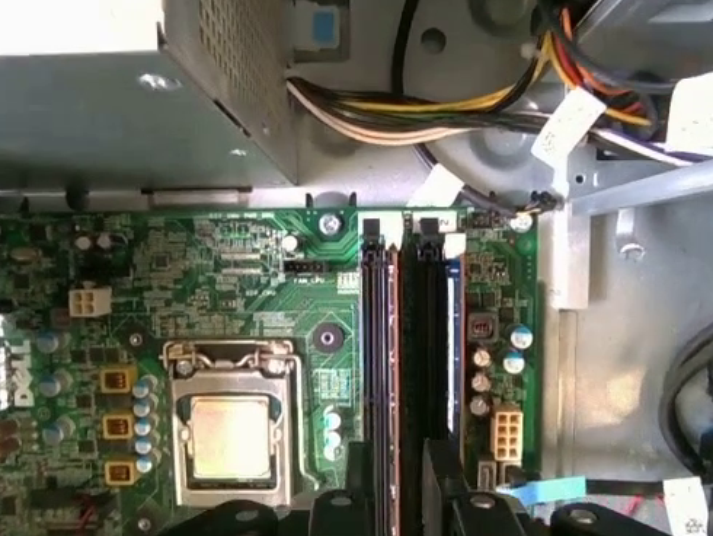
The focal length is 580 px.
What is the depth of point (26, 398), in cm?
22.7
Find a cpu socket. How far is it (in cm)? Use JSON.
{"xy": [236, 391], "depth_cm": 22.1}
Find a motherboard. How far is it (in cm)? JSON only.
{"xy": [111, 376], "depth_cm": 22.1}
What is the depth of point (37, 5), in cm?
7.5
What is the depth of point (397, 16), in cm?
22.1
